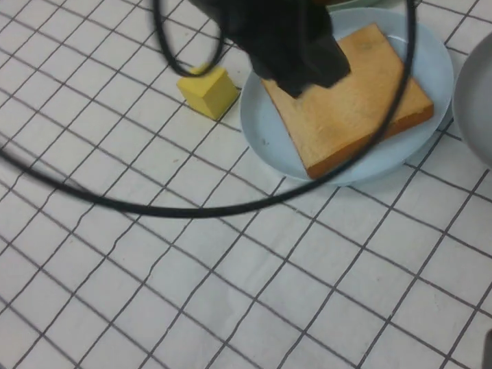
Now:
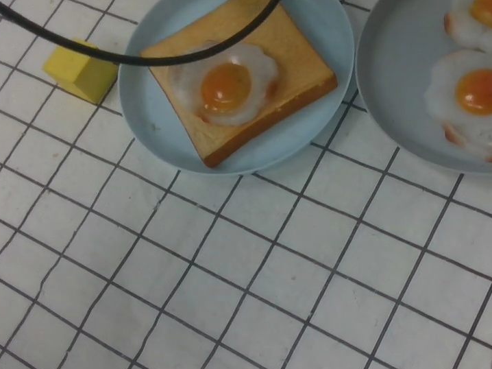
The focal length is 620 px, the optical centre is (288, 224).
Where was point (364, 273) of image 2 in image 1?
[446, 280]
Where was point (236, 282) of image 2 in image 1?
[325, 280]
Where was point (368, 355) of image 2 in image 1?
[444, 355]
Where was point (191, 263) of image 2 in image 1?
[285, 260]
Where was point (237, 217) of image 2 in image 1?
[331, 223]
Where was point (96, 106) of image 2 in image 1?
[216, 122]
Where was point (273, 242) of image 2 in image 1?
[362, 247]
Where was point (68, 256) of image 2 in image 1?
[178, 246]
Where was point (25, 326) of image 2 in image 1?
[132, 304]
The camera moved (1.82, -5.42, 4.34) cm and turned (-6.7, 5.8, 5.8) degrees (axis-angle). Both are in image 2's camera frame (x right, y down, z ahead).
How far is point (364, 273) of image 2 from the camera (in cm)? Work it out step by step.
Same point in image 1: (446, 280)
Lens distortion: small
With the camera's turn undone = (446, 280) rotated by (6.7, -5.8, -5.8) degrees = (381, 194)
Disparity in y = 194 − 273 = -79 px
Pixels from centre = 194 − 224 = -30 px
Depth = (focal length × move down − pixels from centre × move ahead) / disparity = (620 × (-5.42) − (-30) × 4.34) / (-79) = (-3360.4 − (-130.2)) / (-79) = -3230.2 / (-79) = 40.9 cm
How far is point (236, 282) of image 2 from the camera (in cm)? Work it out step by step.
Same point in image 1: (325, 280)
Lens distortion: small
With the camera's turn undone = (325, 280) rotated by (6.7, -5.8, -5.8) degrees = (264, 207)
Disparity in y = 207 − 282 = -75 px
Pixels from centre = 207 − 224 = -17 px
Depth = (focal length × move down − pixels from centre × move ahead) / disparity = (620 × (-5.42) − (-17) × 4.34) / (-75) = (-3360.4 − (-73.78)) / (-75) = -3286.62 / (-75) = 43.8 cm
